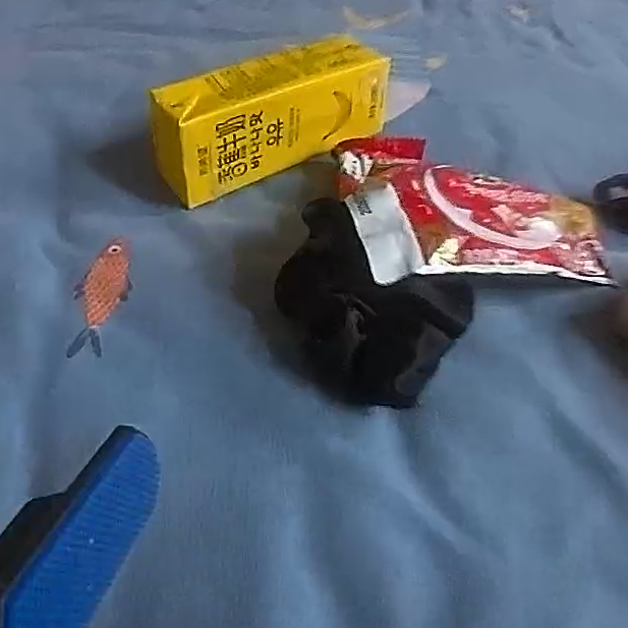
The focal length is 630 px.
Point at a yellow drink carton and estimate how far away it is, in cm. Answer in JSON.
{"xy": [269, 117], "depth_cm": 28.3}
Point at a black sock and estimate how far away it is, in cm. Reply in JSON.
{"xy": [370, 319], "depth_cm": 20.9}
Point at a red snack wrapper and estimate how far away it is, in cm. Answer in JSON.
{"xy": [488, 222], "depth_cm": 24.6}
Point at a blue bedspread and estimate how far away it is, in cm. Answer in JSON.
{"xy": [365, 595], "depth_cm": 16.2}
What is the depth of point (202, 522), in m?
0.17
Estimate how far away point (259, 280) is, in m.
0.25
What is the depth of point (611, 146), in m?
0.39
